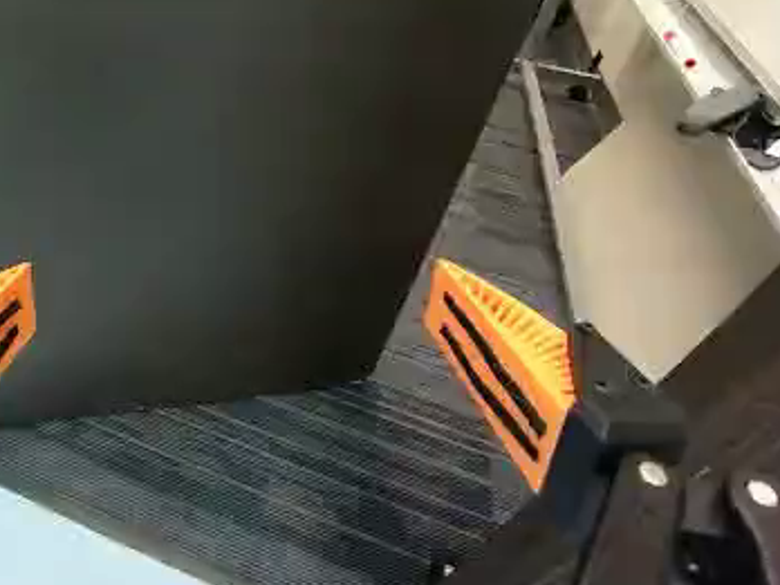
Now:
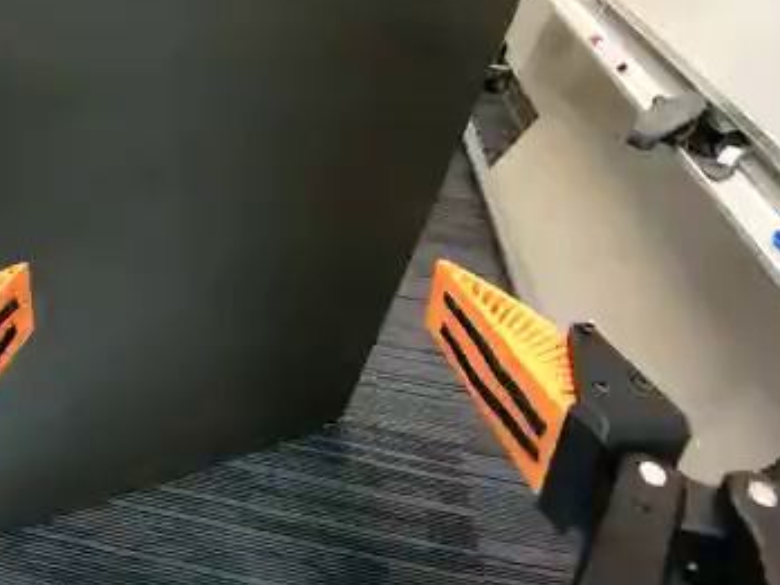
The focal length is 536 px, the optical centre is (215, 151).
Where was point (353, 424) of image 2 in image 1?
[380, 385]
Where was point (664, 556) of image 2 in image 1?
on the gripper
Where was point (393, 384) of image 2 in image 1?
[422, 356]
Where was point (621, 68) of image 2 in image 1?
[690, 63]
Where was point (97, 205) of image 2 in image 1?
[164, 118]
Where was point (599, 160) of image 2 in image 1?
[673, 164]
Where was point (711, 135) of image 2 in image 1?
[764, 128]
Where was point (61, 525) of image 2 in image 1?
[113, 421]
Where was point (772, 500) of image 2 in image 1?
on the gripper
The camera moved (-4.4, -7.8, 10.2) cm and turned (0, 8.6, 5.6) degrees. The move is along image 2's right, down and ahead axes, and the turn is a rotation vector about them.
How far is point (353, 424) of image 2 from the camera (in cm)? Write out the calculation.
Same point in image 1: (380, 385)
Lens distortion: small
With the camera's turn undone = (380, 385) rotated by (0, -8.6, -5.6) degrees = (316, 364)
Disparity in y = 364 − 424 = -60 px
Pixels from centre = 364 − 151 = 213 px
Depth = (focal length × move down − pixels from centre × move ahead) / disparity = (536 × (-7.8) − 213 × 10.2) / (-60) = (-4180.8 − 2172.6) / (-60) = -6353.4 / (-60) = 105.9 cm
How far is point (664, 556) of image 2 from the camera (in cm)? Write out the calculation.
Same point in image 1: it moves with the camera, so can't triangulate
Depth ≈ 8.8 cm
